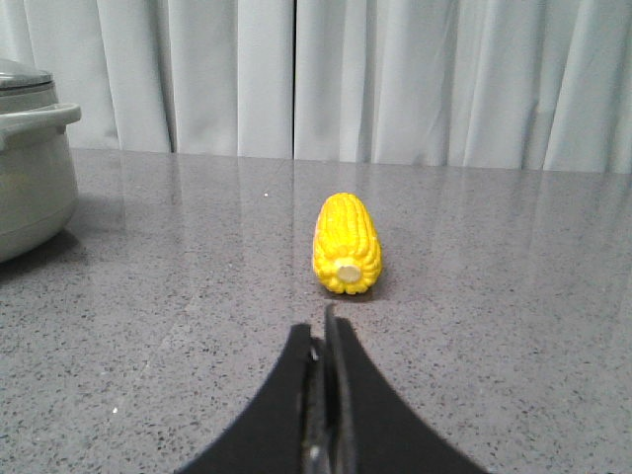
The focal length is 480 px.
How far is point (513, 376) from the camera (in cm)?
27.7
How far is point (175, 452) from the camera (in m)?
0.22
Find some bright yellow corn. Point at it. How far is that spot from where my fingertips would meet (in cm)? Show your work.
Where the fingertips would meet: pixel (325, 358), depth ≈ 11.7 cm
Bright yellow corn: pixel (348, 251), depth ≈ 34.1 cm
Forward = object depth - fingertip depth = 34.1 - 11.7 = 22.4 cm
Right of the fingertips ≈ 2.2 cm
Down from the fingertips ≈ -1.4 cm
Distance = √(forward² + right² + down²) = √(22.4² + 2.2² + (-1.4)²) = 22.6 cm
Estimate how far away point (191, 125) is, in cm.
77.7
